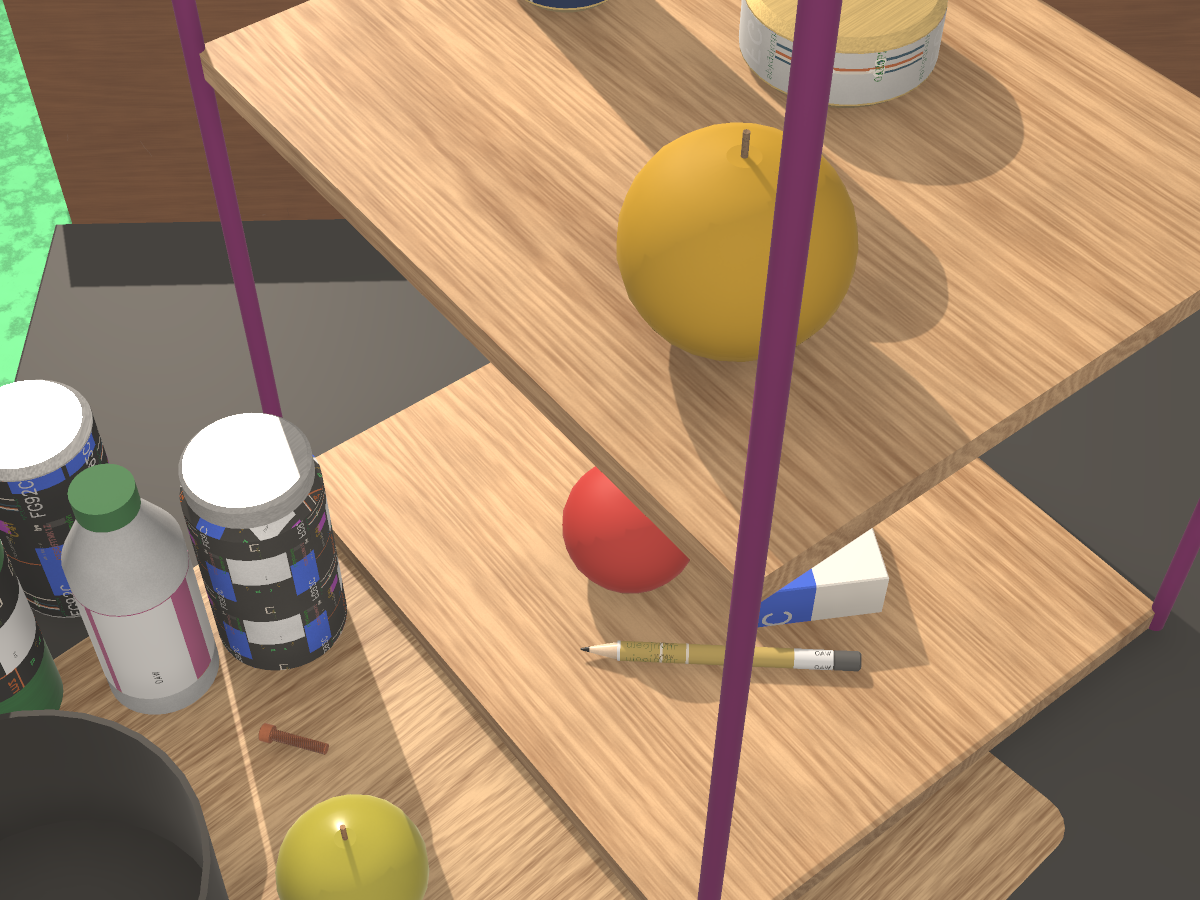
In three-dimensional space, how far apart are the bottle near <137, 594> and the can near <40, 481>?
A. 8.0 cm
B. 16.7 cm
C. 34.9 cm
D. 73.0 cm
A
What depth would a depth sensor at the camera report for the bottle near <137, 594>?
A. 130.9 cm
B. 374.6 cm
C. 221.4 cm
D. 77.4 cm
D
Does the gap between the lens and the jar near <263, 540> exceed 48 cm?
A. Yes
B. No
A
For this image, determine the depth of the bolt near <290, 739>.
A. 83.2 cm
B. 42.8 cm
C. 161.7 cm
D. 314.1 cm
A
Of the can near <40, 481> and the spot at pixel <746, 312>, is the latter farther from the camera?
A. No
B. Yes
A
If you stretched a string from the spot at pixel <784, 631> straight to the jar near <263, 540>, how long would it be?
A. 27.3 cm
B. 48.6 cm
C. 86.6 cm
A
